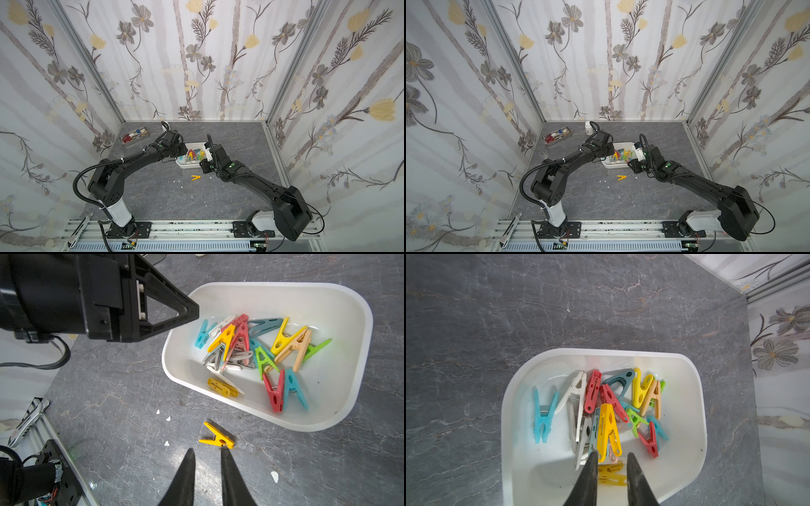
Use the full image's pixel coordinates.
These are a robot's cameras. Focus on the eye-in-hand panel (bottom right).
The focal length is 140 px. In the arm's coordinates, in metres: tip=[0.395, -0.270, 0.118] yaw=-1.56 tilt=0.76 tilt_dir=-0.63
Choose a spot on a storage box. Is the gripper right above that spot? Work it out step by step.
Storage box: at (624, 353)
Going straight down, the gripper lands at: (577, 432)
Offset right in the image ≈ 0.038 m
Offset up in the image ≈ 0.081 m
Image right, in the arm's axes = (cos(yaw), sin(yaw)) = (cos(-1.56), sin(-1.56)) = (0.011, -1.000)
Image up, in the arm's axes = (-sin(yaw), cos(yaw)) = (1.000, 0.011)
Move = offset right · image right + offset up · image up = 0.038 · (0.011, -1.000) + 0.081 · (1.000, 0.011) = (0.081, -0.037) m
New position = tip + move = (0.395, -0.270) + (0.081, -0.037) = (0.476, -0.307) m
Length of the move = √(0.081² + (-0.037)²) = 0.089 m
Lined up (within 0.02 m)? 0.089 ≥ 0.02, so no
